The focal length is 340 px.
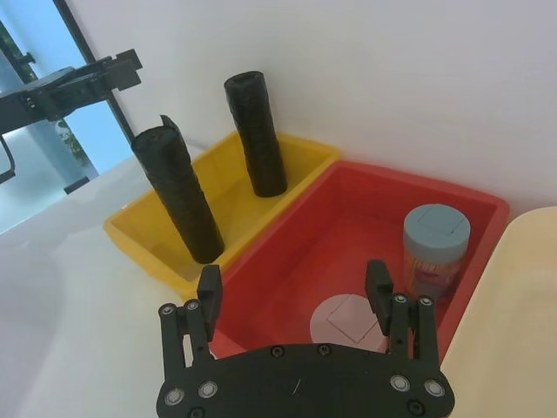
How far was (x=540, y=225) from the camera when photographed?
0.274 metres

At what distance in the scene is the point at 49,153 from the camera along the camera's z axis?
1.668 m

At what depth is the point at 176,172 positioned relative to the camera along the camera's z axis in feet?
1.054

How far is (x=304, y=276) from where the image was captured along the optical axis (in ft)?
1.178

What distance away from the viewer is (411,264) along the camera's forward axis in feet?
0.929

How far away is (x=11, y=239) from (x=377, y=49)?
579 mm

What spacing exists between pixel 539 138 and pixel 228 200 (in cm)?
35.3

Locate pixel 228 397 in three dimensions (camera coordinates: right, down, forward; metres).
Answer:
(-0.016, 0.058, 0.104)

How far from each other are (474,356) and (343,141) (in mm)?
251

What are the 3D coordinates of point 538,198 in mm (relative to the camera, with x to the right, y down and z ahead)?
(224, -9, 294)

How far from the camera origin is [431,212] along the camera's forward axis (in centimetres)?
27.7

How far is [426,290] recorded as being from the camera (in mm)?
290

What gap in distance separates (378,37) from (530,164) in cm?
17.0

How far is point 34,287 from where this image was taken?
436mm

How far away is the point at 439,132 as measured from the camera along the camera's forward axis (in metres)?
0.321

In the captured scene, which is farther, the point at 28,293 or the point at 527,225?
the point at 28,293

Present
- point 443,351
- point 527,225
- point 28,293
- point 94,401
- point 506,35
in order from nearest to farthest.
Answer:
point 443,351, point 506,35, point 527,225, point 94,401, point 28,293

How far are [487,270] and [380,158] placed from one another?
0.581ft

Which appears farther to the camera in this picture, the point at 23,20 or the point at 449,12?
the point at 23,20

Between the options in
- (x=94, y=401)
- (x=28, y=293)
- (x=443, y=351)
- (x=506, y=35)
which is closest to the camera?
(x=443, y=351)

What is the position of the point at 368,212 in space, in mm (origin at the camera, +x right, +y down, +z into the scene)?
(102, 4, 394)

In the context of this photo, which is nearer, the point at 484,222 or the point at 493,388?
the point at 493,388

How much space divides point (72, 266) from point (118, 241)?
15.0 cm
